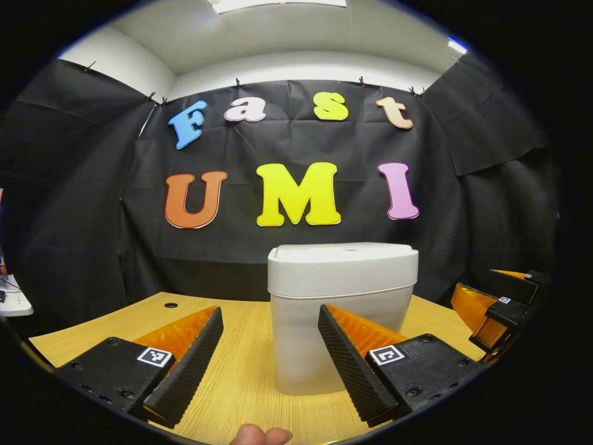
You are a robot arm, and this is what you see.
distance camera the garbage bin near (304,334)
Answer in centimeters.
20.0

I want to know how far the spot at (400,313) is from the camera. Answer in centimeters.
20.3

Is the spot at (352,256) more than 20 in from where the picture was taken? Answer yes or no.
No.

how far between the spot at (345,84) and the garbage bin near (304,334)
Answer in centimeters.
129.6

